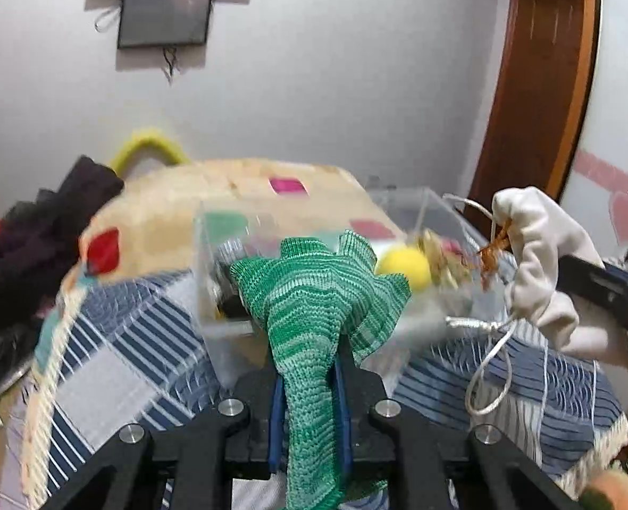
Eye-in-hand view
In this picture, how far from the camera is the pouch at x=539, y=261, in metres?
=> Estimated at 0.126 m.
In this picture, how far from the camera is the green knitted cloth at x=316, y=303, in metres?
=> Estimated at 0.109 m.
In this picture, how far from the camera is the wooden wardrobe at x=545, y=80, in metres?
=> Estimated at 1.444 m.
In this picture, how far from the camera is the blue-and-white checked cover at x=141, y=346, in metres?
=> Estimated at 0.237 m.
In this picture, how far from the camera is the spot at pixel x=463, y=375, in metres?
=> Estimated at 0.247 m.
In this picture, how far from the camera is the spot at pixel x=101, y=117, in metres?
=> Estimated at 1.143 m.
